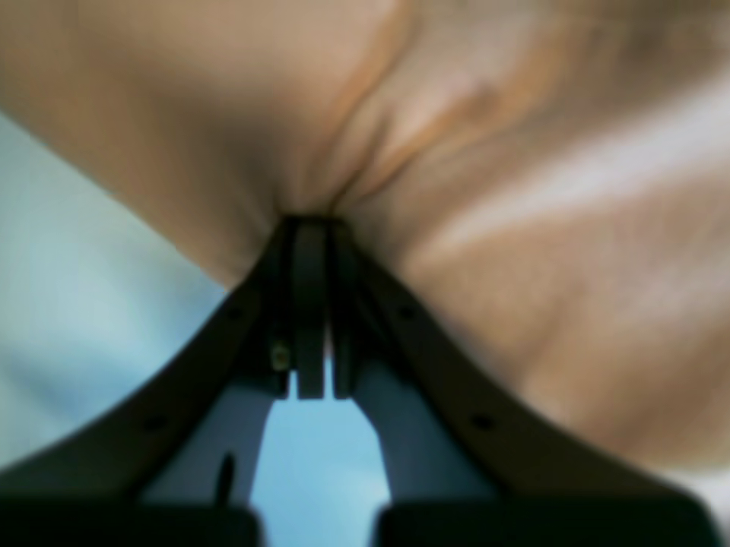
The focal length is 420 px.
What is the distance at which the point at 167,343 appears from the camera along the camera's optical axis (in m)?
0.145

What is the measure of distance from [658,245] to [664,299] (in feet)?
0.049

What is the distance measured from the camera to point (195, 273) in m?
0.141

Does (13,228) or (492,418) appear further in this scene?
(13,228)

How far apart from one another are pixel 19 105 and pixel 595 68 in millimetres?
180

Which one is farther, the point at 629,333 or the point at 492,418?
the point at 629,333

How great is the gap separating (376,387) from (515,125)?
7.6 cm

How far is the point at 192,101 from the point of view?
0.119 metres

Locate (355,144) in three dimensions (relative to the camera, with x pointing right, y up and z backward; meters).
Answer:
(-0.003, 0.035, -0.113)

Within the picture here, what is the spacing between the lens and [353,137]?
11.2cm

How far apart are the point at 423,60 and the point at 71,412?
0.177 metres

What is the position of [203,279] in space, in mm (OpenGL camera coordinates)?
(-57, -2, -141)

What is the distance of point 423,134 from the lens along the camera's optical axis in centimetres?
11.2

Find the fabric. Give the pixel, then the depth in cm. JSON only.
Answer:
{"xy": [520, 228], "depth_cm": 11.7}

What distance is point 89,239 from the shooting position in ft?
0.458

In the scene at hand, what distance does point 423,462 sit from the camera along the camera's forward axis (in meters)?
0.068

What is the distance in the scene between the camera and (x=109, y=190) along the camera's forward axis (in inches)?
5.35
